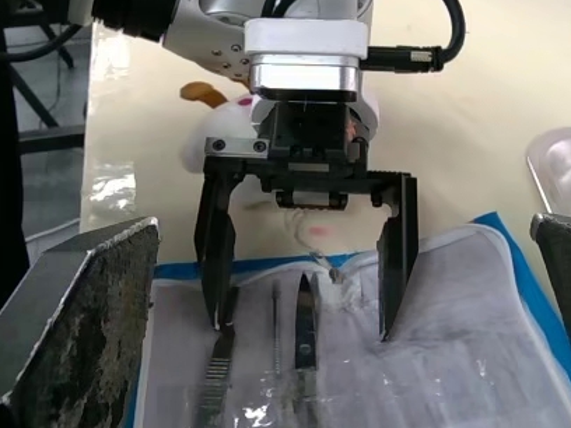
Q: Camera distance of point x=351, y=267?
A: Approximately 268 mm
Q: Check whether point x=342, y=418 lies at a greater depth than point x=255, y=277.
A: No
Q: Which is at less depth: point x=42, y=281 or point x=330, y=290?
A: Point x=42, y=281
Q: the depth at point x=188, y=325?
A: Approximately 236 mm
